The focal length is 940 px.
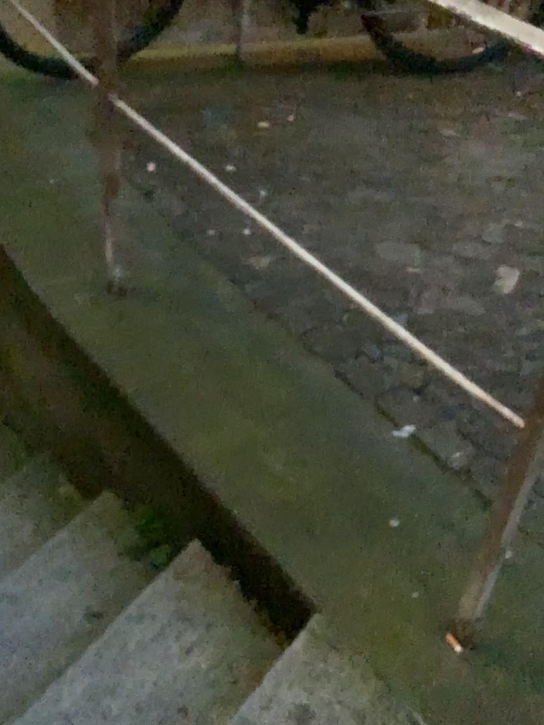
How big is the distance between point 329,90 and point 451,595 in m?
1.87

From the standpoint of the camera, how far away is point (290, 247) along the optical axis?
57.8 inches

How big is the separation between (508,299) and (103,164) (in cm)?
108

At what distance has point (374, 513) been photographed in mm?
1669

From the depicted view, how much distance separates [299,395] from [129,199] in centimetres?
73

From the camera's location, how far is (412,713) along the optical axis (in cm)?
137

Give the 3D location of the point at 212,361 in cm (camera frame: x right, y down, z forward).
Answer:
(-12, 0, 194)

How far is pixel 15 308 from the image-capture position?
7.97 feet

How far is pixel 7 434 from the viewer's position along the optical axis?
9.08 ft

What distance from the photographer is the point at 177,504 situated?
191 centimetres

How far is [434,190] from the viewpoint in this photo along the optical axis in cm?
253

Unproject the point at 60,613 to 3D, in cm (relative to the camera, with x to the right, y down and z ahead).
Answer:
(-43, 50, 186)

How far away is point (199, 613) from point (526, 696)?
0.59m

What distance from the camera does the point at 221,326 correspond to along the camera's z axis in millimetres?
2028

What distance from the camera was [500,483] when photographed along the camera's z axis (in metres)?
1.27

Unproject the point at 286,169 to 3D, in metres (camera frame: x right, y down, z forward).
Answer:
(0.04, -0.52, 2.55)

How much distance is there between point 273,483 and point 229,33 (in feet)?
5.97

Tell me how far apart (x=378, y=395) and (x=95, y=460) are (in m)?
0.77
